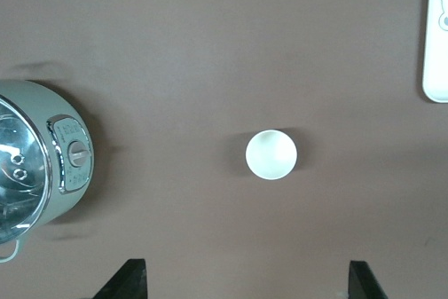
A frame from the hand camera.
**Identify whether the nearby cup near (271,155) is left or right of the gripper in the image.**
right

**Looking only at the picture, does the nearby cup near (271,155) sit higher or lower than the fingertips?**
higher

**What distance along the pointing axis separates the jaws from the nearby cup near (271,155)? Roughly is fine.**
approx. 0.36 meters

